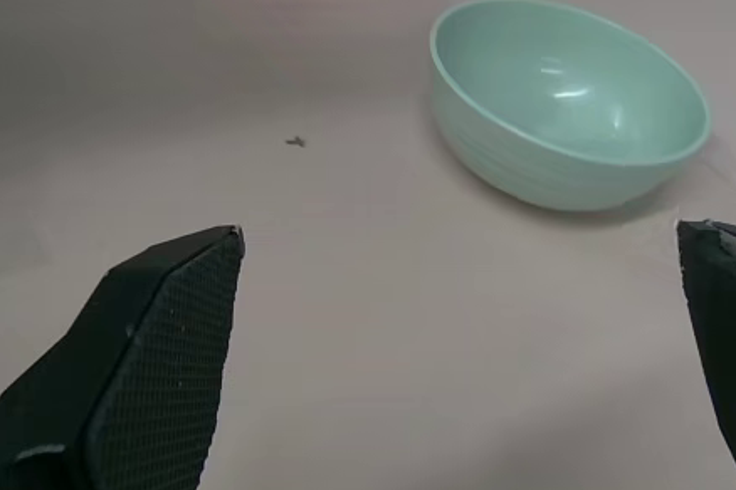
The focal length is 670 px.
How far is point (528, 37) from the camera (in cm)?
33.0
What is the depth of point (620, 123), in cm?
33.2
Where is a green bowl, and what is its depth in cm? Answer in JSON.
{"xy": [568, 108], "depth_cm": 33.6}
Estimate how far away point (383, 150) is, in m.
0.299
